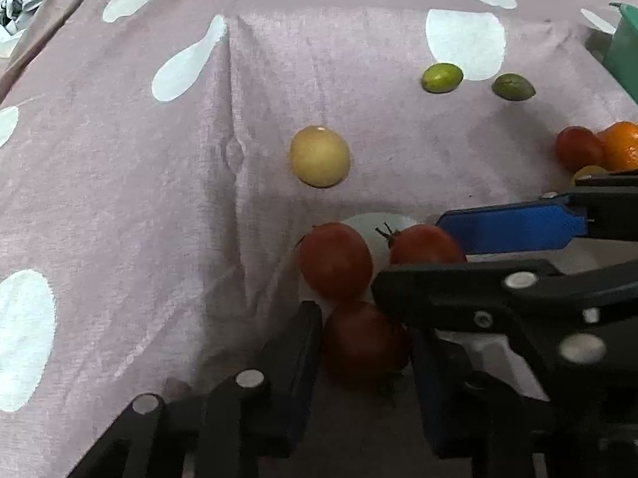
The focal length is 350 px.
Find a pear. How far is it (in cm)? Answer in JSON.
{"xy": [320, 156], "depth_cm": 14.6}
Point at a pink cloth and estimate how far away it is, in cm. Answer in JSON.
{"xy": [136, 193], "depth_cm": 14.2}
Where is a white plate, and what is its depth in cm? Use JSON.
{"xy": [367, 223], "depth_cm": 15.4}
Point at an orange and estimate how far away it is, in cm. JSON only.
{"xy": [629, 145], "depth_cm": 16.9}
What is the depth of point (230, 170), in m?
0.131
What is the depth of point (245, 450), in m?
0.055
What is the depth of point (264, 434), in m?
0.061
